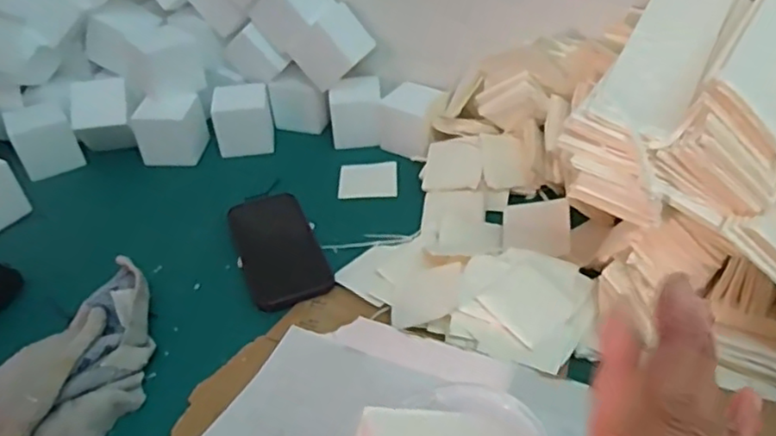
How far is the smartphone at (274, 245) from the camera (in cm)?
66.8
